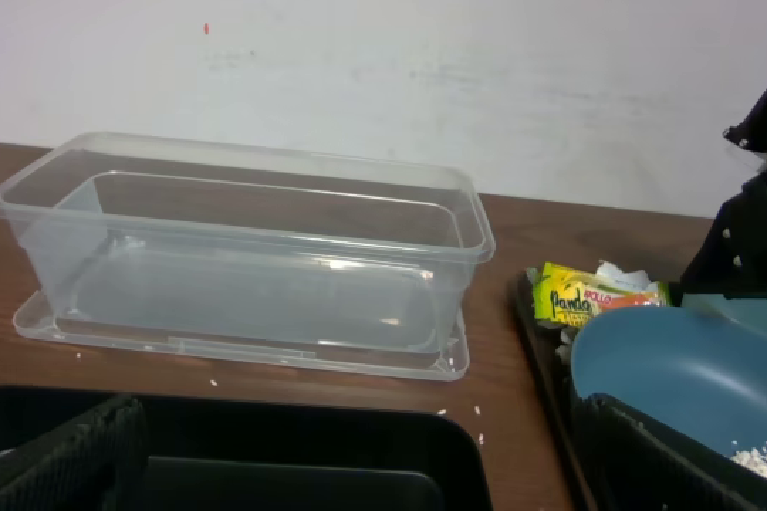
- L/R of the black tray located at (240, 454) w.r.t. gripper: left
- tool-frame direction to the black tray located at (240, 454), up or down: down
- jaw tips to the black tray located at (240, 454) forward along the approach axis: 11.0 centimetres
